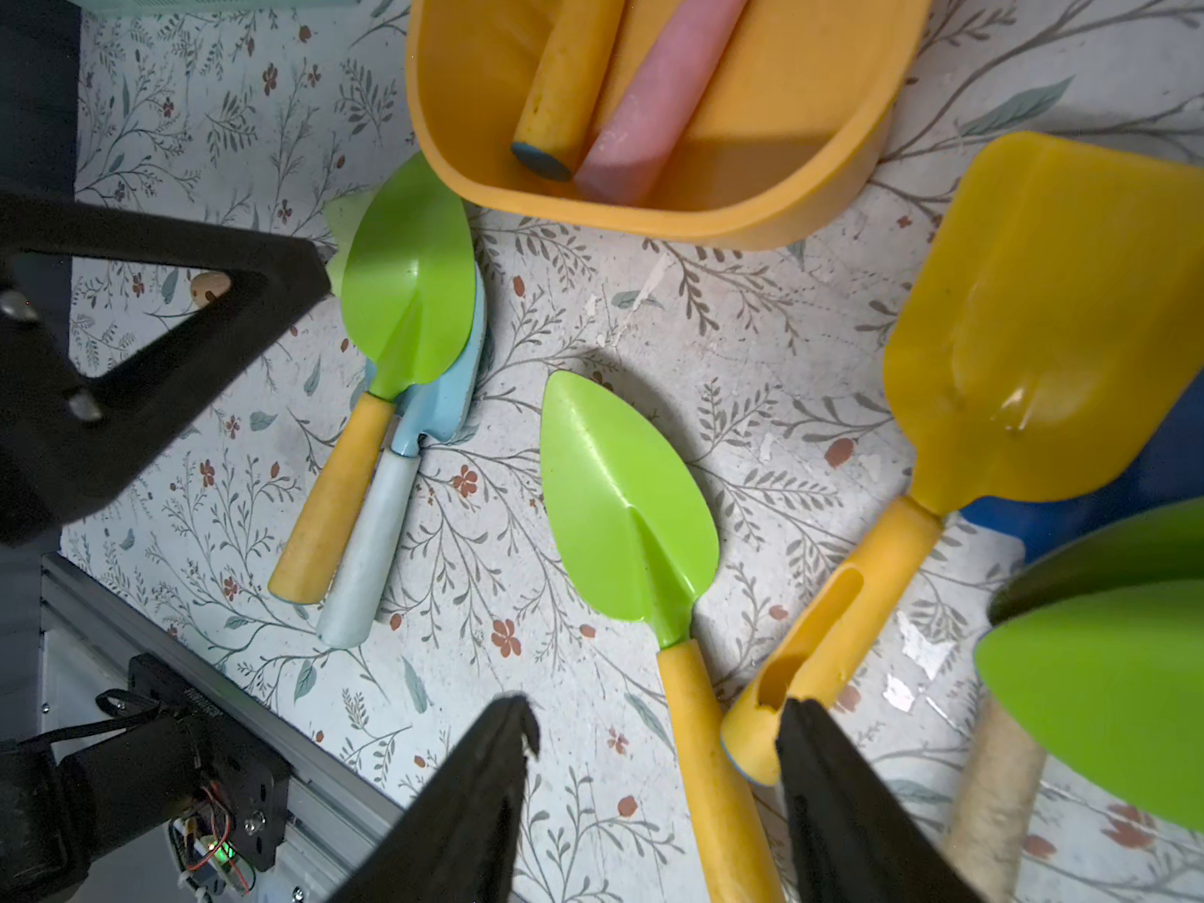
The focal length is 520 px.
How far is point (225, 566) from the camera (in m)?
0.365
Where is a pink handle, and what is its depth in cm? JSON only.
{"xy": [617, 176], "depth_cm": 18.3}
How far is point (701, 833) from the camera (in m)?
0.182
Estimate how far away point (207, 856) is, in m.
0.351
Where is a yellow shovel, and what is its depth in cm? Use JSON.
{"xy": [1102, 259], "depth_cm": 13.8}
